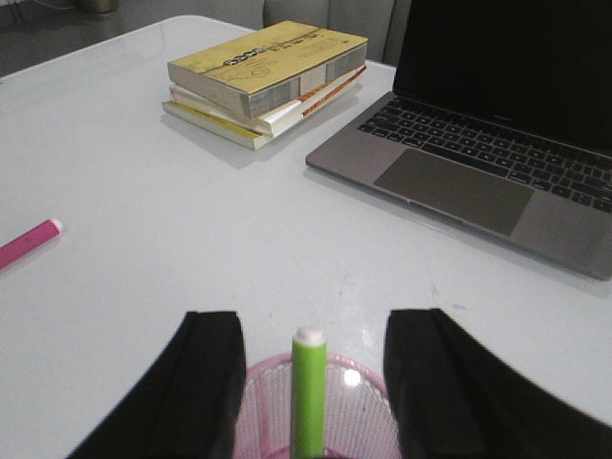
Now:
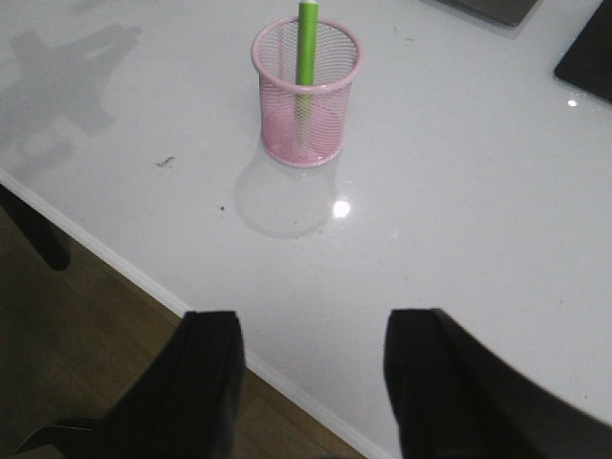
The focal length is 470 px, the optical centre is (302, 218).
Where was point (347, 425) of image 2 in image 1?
out of view
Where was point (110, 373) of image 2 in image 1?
out of view
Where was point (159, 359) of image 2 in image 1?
on the gripper
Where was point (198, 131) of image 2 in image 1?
out of view
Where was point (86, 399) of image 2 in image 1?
out of view
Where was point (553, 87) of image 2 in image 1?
out of view
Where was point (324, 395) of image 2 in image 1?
out of view
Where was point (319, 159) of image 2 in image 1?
out of view
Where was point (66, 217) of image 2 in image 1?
out of view
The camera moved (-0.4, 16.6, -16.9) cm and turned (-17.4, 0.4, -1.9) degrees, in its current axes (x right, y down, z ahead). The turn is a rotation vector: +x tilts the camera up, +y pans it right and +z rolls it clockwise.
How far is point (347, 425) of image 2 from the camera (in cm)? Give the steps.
Same point in image 1: out of view, so can't triangulate
Depth by eye ≈ 32.7 cm
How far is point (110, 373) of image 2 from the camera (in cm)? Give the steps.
Same point in image 1: out of view, so can't triangulate
Depth by eye ≈ 109.3 cm
